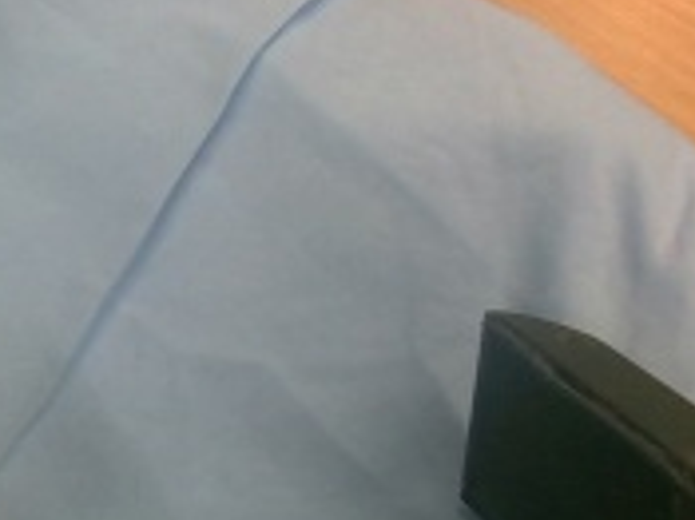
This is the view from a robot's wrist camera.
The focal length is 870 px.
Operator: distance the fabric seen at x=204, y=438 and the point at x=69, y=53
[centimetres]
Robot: 9.3 centimetres
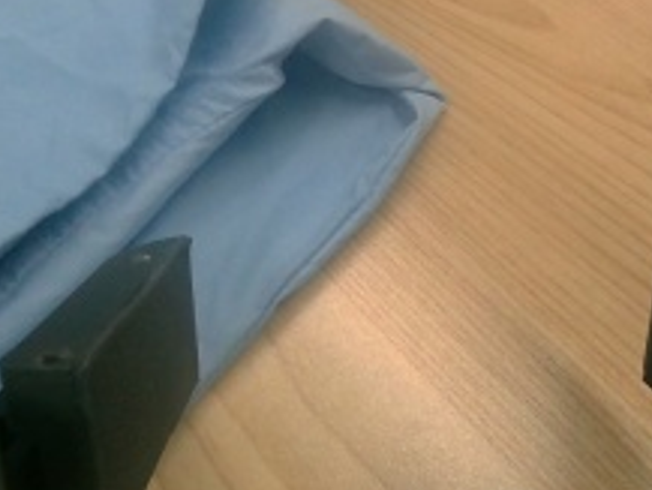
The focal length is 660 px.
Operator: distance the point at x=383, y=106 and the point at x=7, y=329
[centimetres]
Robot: 8.9 centimetres
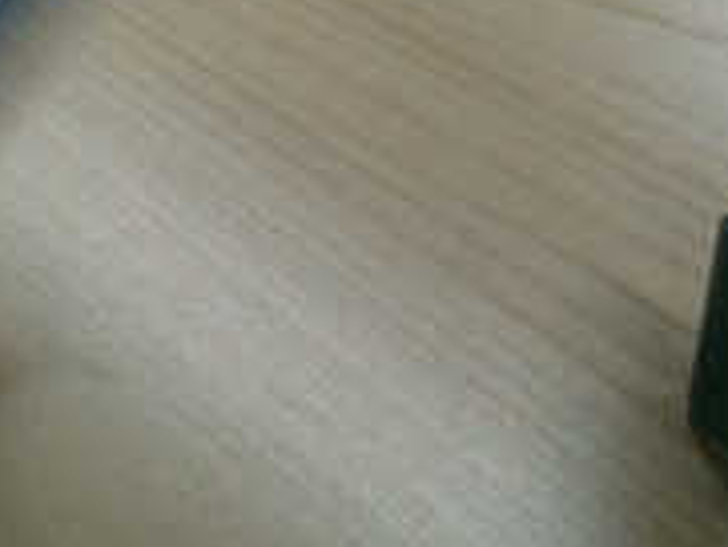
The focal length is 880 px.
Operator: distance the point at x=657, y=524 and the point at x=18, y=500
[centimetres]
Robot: 6.9 centimetres
